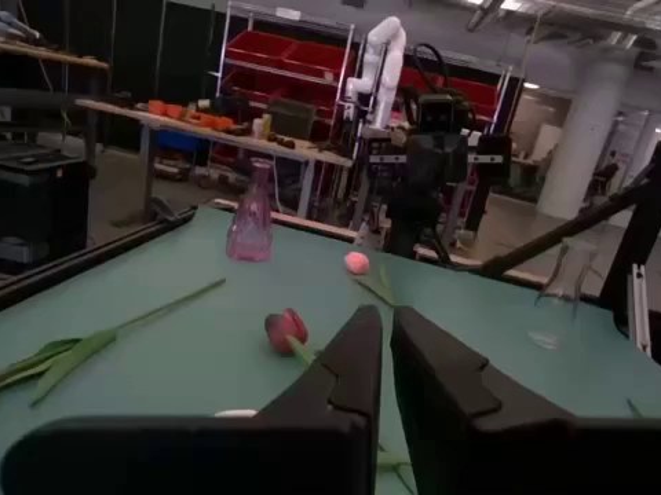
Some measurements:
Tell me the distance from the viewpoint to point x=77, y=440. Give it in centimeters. Around 3.5 cm
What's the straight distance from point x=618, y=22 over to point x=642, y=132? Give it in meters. Around 1.247 m
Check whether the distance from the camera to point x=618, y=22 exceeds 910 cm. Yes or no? No
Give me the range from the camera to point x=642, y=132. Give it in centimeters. Around 497.3 cm
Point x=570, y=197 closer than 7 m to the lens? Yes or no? Yes
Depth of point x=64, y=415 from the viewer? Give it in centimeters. Around 31.6 cm
